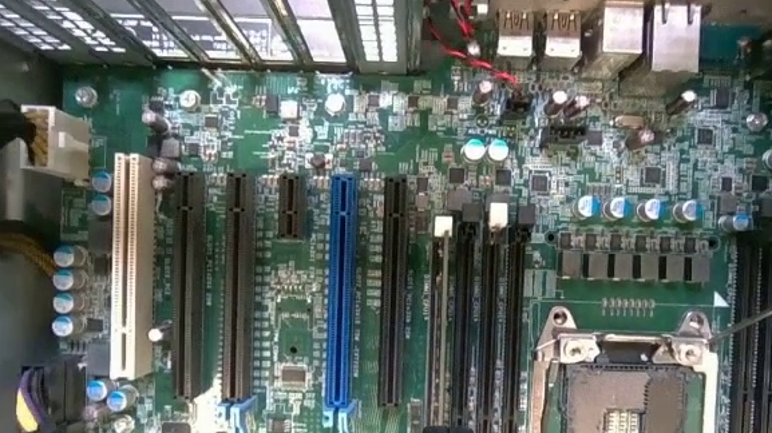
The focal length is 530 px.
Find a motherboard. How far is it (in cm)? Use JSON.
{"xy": [327, 265], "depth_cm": 21.3}
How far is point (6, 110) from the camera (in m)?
0.19
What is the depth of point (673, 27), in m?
0.18
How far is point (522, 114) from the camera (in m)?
0.20
